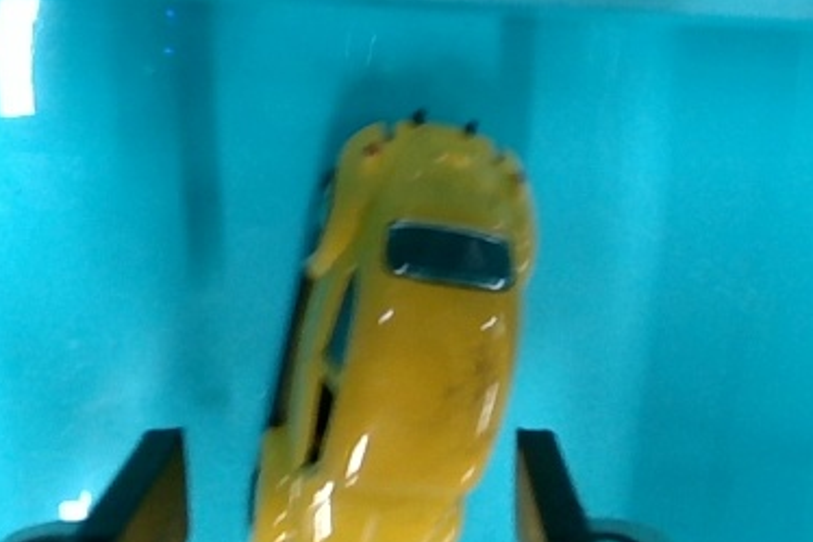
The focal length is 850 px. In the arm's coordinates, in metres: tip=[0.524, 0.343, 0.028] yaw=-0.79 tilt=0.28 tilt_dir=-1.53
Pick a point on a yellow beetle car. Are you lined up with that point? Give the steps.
Yellow beetle car: pixel (401, 360)
Going straight down, the gripper lands at: (349, 467)
Offset right in the image ≈ 0.010 m
Offset up in the image ≈ 0.023 m
Image right, in the arm's axes = (cos(yaw), sin(yaw)) = (cos(-0.79), sin(-0.79)) = (0.704, -0.710)
Image up, in the arm's axes = (-sin(yaw), cos(yaw)) = (0.710, 0.704)
Move = offset right × image right + offset up × image up = 0.010 × (0.704, -0.710) + 0.023 × (0.710, 0.704) = (0.023, 0.009) m
Target = tip + move = (0.524, 0.343) + (0.023, 0.009) = (0.547, 0.352) m
Length of the move = √(0.023² + 0.009²) = 0.025 m
Lined up (within 0.02 m)? 0.025 ≥ 0.02, so no
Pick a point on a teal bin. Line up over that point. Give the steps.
Teal bin: pixel (788, 273)
Going straight down, the gripper lands at: (349, 467)
Offset right in the image ≈ 0.119 m
Offset up in the image ≈ 0.013 m
Image right, in the arm's axes = (cos(yaw), sin(yaw)) = (cos(-0.79), sin(-0.79)) = (0.704, -0.710)
Image up, in the arm's axes = (-sin(yaw), cos(yaw)) = (0.710, 0.704)
Move = offset right × image right + offset up × image up = 0.119 × (0.704, -0.710) + 0.013 × (0.710, 0.704) = (0.093, -0.075) m
Target = tip + move = (0.524, 0.343) + (0.093, -0.075) = (0.617, 0.268) m
Length of the move = √(0.093² + (-0.075)²) = 0.119 m
Already lined up (within 0.02 m)? 0.119 ≥ 0.02, so no
